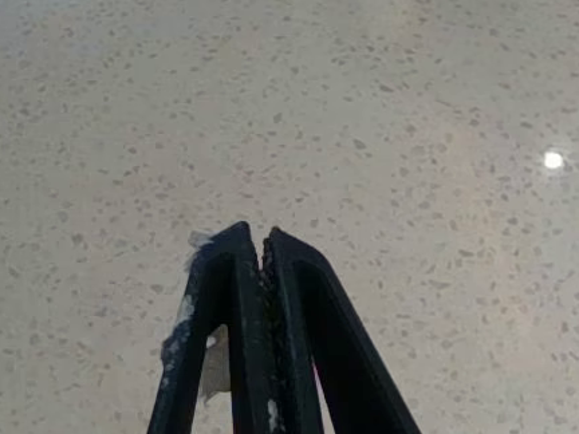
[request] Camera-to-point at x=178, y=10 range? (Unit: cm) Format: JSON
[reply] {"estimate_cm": 38.8}
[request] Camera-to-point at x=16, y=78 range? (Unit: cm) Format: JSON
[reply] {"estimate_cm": 36.1}
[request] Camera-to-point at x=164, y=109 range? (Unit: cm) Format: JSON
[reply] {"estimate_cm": 35.3}
